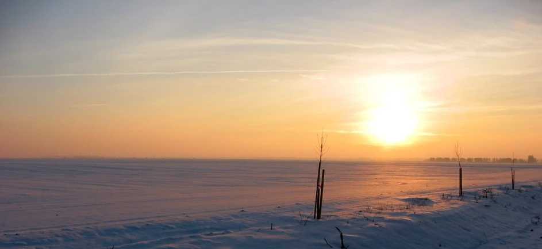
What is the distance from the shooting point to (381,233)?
40.8 ft

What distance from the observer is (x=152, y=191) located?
25.8 meters

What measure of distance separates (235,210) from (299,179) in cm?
2432

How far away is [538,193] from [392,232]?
20.2m

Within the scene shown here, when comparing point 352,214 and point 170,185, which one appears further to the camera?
point 170,185

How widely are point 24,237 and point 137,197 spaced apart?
10853 millimetres

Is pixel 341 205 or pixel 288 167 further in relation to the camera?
pixel 288 167

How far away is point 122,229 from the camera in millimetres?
12836

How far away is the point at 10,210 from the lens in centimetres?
1698

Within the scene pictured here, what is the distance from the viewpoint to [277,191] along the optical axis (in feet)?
88.3

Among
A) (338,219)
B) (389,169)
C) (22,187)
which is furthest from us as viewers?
(389,169)

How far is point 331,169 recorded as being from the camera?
70562 millimetres

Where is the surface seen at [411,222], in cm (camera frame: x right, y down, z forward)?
(508, 352, 1380)

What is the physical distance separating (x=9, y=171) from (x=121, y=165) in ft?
92.5

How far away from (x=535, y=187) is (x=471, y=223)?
1837 centimetres

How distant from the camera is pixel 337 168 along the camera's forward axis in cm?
7312

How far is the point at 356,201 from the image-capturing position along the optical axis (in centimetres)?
2088

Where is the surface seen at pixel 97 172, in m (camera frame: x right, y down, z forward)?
(-21.27, 5.93, 47.06)

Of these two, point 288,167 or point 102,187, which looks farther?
point 288,167

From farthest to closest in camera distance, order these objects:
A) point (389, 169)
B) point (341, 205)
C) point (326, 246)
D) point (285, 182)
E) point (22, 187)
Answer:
point (389, 169), point (285, 182), point (22, 187), point (341, 205), point (326, 246)

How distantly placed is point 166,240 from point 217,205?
310 inches

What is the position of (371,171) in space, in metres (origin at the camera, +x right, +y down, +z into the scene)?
(16.93, 7.84, 64.44)

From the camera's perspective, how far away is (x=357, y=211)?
1680cm
